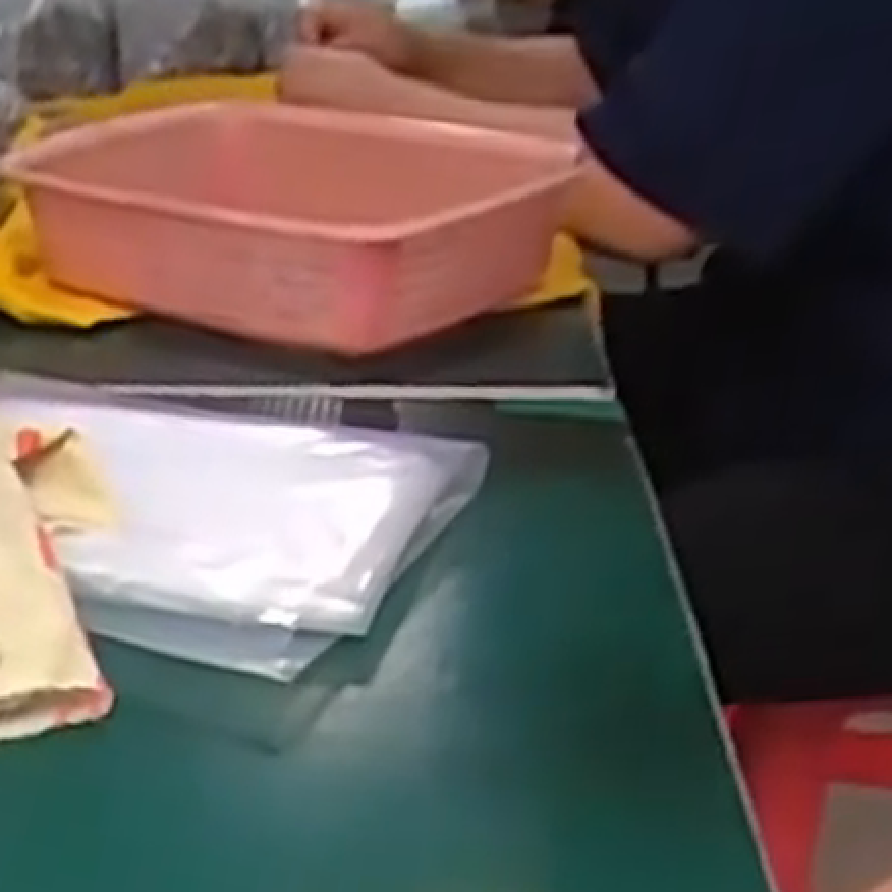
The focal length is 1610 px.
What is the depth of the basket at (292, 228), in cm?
88.3
